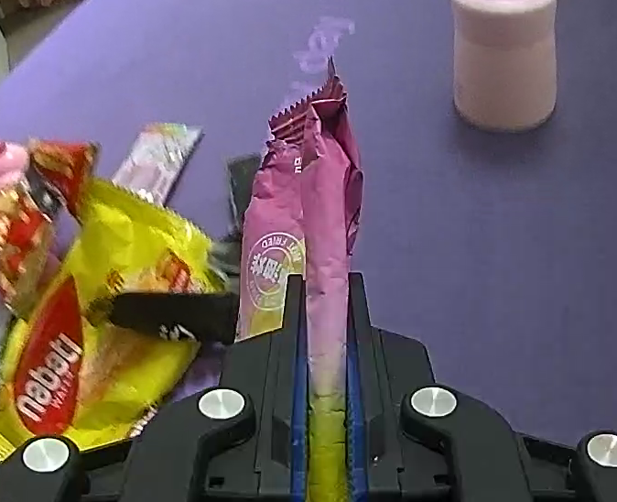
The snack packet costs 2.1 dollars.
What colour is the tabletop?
The tabletop is purple.
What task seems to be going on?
Picking up snack packets
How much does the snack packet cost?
2.1 dollars
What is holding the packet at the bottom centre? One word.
Gripper
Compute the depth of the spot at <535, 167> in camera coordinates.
0.240 m
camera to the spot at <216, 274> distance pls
0.211 m
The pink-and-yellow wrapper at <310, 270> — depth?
0.110 m
